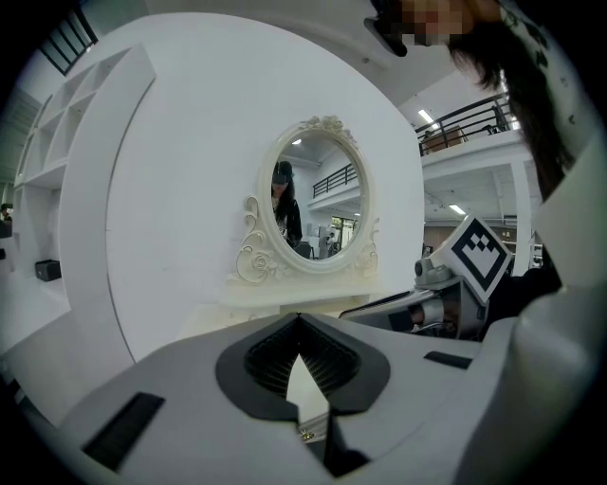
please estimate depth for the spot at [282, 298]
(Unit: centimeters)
Its depth is about 41.9 centimeters.
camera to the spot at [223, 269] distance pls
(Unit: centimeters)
The spot at [223, 269] sits about 49.4 centimeters away.
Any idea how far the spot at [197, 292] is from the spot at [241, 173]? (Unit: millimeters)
Just about 487 millimeters.
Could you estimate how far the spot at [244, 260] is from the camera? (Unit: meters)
Around 0.471 meters.
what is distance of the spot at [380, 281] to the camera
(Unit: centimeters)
Close to 68.1 centimeters.
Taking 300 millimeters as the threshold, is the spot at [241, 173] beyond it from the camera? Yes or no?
yes
